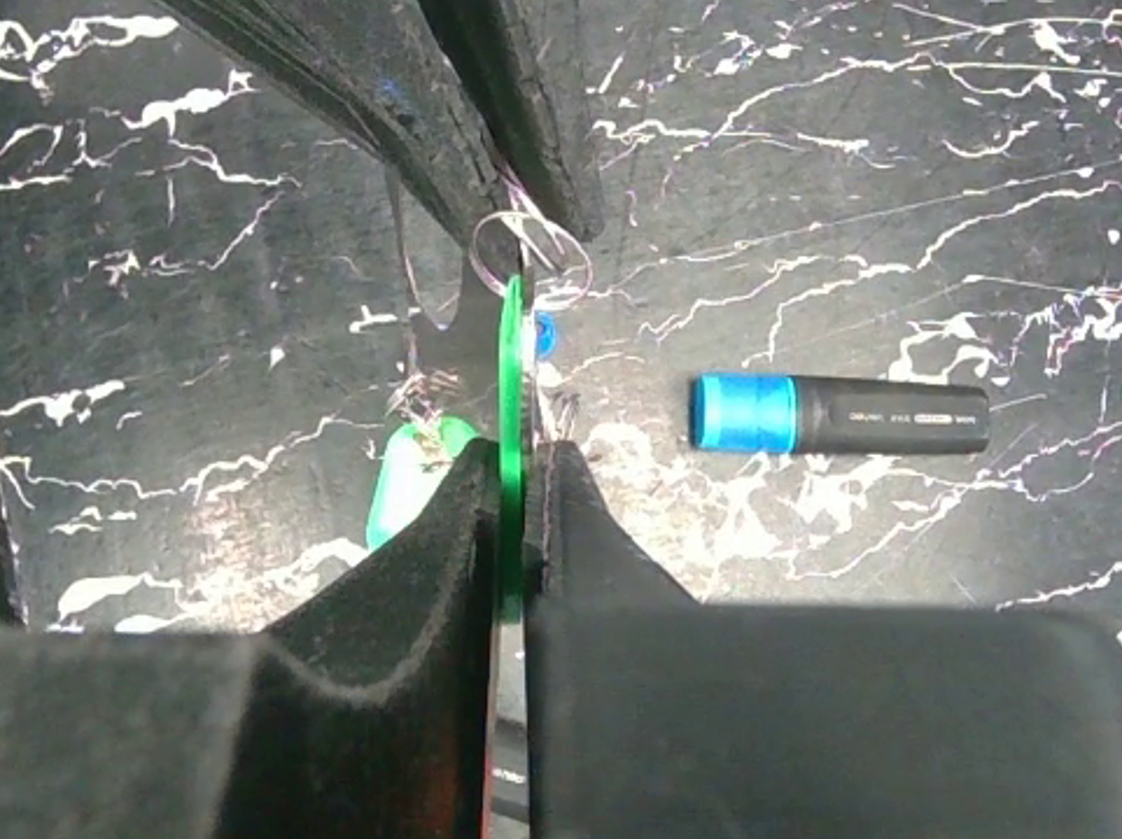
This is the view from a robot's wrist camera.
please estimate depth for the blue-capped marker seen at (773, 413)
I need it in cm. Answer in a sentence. Relative to the camera, the blue-capped marker seen at (773, 413) sits at a depth of 34.6 centimetres.
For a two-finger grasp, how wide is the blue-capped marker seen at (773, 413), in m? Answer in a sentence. Side to side, the width of the blue-capped marker seen at (773, 413) is about 0.026 metres.
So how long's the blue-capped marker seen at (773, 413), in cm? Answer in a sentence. The length of the blue-capped marker seen at (773, 413) is about 10.7 centimetres.
